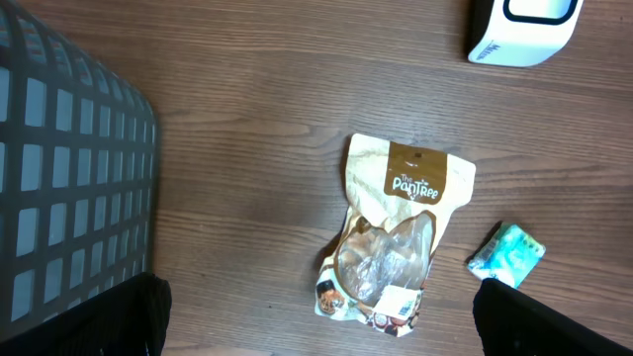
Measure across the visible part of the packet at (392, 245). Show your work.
True span ≈ 21.3 cm
Edges: (373, 327), (416, 147)
Span in pixels = √((416 - 373)² + (327 - 147)²) = 185 px
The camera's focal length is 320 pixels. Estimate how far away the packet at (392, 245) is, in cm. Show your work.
Distance from the camera = focal length · true span / span in pixels = 320 · 21.3 / 185 = 36.8 cm
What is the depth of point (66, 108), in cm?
20.6
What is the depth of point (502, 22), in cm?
32.5
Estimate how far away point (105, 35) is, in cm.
38.6
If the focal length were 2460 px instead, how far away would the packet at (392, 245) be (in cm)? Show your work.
Distance from the camera = focal length · true span / span in pixels = 2460 · 21.3 / 185 = 283.2 cm
